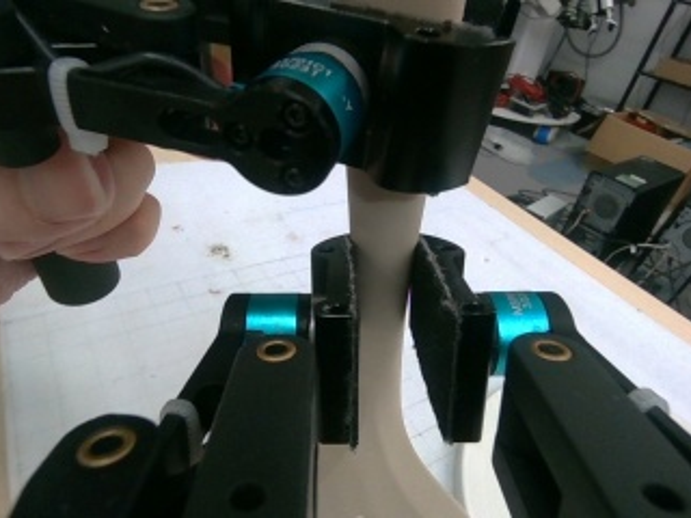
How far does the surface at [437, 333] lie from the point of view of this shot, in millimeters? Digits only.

85

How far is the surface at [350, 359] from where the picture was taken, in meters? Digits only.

0.077

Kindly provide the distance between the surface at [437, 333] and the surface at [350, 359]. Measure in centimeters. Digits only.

1.7

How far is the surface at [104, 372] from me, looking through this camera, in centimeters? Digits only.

29.7

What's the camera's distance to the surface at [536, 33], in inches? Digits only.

113.8

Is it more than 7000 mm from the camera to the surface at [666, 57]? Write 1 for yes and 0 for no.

0

